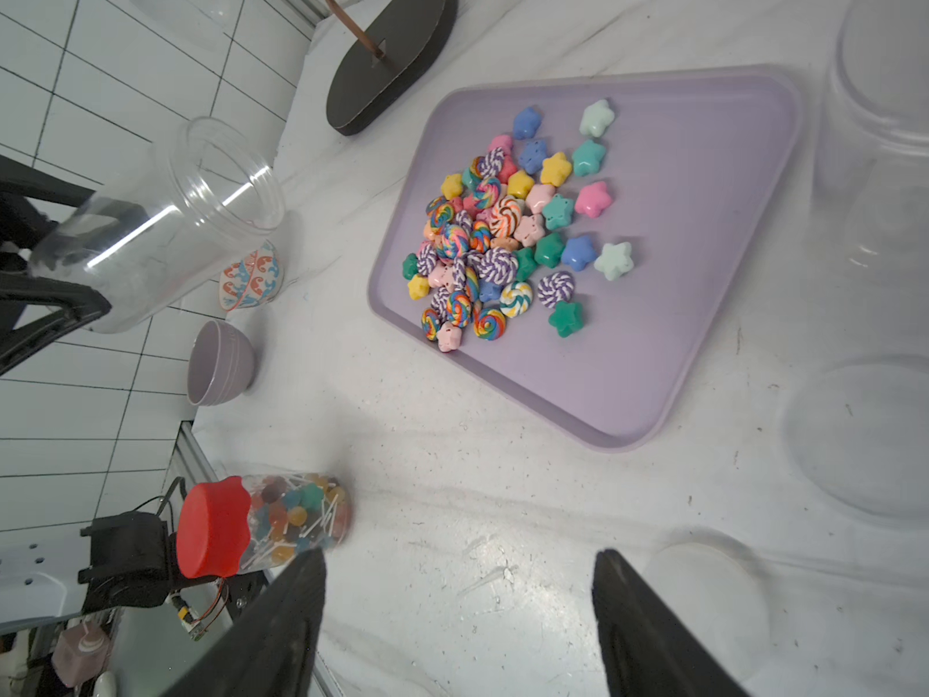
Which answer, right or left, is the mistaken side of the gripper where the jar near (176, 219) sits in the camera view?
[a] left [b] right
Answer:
[b] right
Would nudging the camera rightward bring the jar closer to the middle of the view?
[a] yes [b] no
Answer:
[b] no
